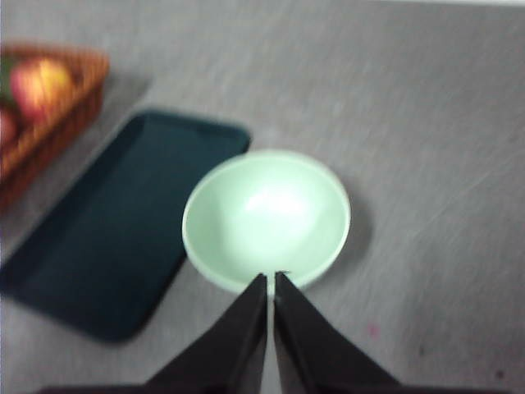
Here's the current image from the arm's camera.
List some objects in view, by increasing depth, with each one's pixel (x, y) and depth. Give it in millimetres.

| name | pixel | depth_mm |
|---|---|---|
| dark green tray | [102, 260] | 352 |
| light green bowl | [269, 212] | 376 |
| brown wicker basket | [37, 145] | 394 |
| red yellow apple | [37, 85] | 431 |
| red yellow apple | [8, 129] | 437 |

